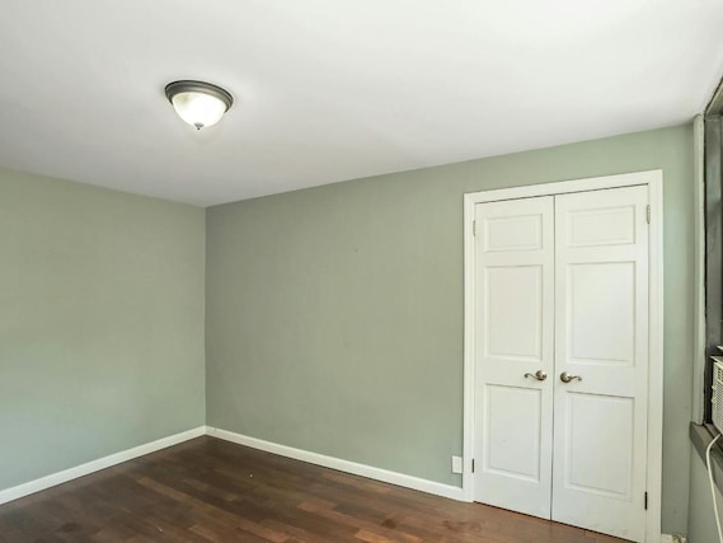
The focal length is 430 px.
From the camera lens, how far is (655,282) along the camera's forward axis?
7.88ft

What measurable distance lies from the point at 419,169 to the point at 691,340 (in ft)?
6.68

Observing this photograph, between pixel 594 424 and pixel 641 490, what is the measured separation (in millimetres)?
410

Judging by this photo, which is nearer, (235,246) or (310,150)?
(310,150)

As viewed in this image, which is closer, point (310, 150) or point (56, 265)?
point (310, 150)

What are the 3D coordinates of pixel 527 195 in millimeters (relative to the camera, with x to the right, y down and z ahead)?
(1108, -507, 2814)

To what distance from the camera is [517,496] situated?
2824 mm

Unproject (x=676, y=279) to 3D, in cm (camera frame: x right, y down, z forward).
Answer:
(178, 4, 236)

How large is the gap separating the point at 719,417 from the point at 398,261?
2121 millimetres

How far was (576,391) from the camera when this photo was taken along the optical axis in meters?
2.64

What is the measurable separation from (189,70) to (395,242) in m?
1.94

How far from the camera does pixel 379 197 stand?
3.47 metres

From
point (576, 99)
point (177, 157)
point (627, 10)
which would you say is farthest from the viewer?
point (177, 157)

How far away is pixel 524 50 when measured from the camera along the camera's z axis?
165 centimetres

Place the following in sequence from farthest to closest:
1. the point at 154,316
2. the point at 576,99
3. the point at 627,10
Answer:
the point at 154,316, the point at 576,99, the point at 627,10

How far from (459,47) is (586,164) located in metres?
1.44

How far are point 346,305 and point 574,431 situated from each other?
1.91 meters

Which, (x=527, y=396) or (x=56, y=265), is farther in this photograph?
(x=56, y=265)

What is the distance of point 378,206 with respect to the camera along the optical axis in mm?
3474

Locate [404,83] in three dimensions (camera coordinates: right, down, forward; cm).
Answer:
(20, -85, 193)

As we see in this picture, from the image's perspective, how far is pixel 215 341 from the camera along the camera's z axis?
453cm

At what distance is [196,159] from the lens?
3075mm

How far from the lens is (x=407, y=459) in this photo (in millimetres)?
3261
